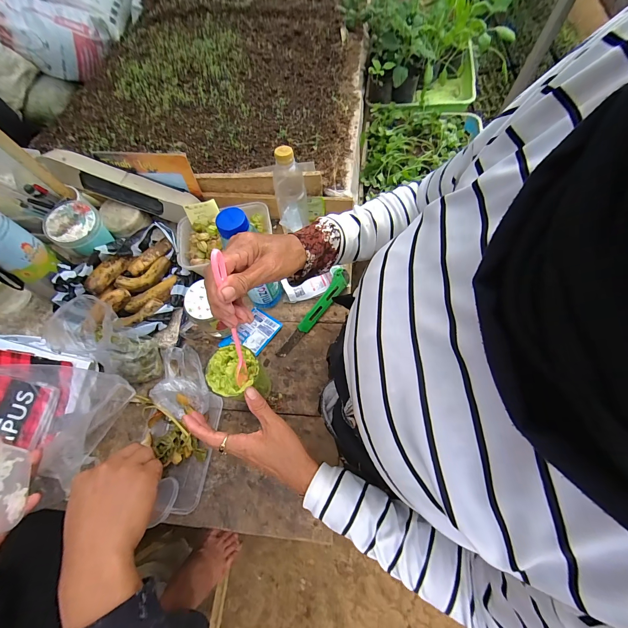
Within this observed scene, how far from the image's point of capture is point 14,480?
1.206ft

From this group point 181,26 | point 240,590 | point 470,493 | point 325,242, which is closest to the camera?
point 470,493

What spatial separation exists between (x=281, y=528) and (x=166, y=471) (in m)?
0.19

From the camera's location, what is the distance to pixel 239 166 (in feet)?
2.05

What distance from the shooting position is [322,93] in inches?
29.13

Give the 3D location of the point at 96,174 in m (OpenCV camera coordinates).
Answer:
(-0.399, -0.255, 0.531)

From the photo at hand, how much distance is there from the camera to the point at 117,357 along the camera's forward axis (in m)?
0.47

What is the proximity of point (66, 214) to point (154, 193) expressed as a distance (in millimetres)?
146

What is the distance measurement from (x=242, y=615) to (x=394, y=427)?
4.294 ft

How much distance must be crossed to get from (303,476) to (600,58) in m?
0.41

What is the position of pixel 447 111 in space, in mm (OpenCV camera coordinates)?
(366, -555, 796)

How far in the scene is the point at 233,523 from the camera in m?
0.41

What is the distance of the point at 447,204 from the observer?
0.785 ft

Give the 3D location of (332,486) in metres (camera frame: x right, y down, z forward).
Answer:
(0.021, 0.192, 0.323)

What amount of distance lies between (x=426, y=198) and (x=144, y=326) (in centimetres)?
47.2

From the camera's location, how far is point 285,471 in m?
0.34

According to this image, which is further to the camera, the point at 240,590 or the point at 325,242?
the point at 240,590

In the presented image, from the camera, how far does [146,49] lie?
0.88 meters

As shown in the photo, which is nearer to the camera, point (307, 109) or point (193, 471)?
point (193, 471)

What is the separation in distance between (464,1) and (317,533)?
133.0 centimetres

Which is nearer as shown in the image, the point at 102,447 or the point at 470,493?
the point at 470,493

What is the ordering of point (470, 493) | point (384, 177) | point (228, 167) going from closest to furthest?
point (470, 493) → point (228, 167) → point (384, 177)

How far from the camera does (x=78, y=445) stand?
1.374ft
